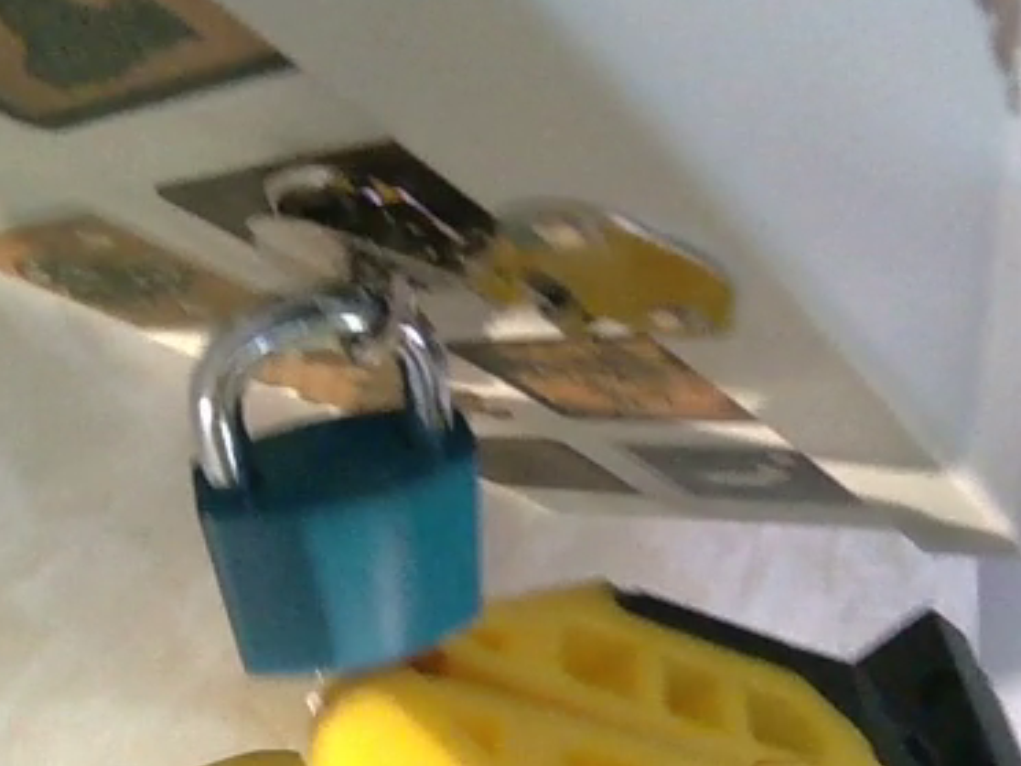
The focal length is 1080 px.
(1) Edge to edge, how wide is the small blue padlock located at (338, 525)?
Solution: 0.9 in
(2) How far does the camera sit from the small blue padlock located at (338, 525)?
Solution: 3.6 in
